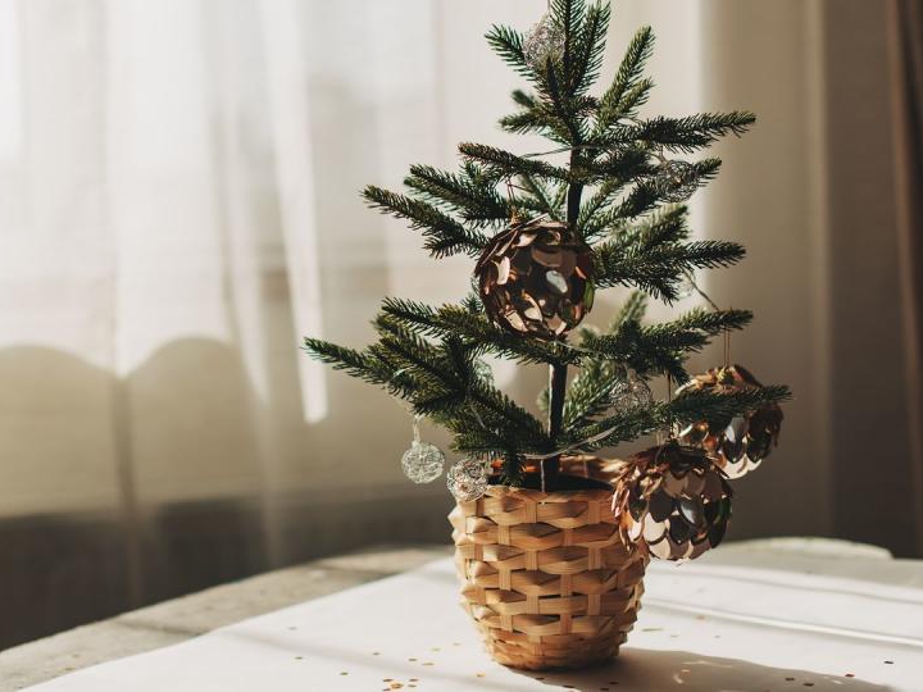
[request] Quick check: width of the pinecone shaped ornament seen at (536, 278)?
[reply] 7.8 cm
[request] Width of the woven basket pot greater than 5 cm? Answer yes or no.
[reply] Yes
[request] Quick one: depth of the pinecone shaped ornament seen at (536, 278)?
[reply] 110.1 cm
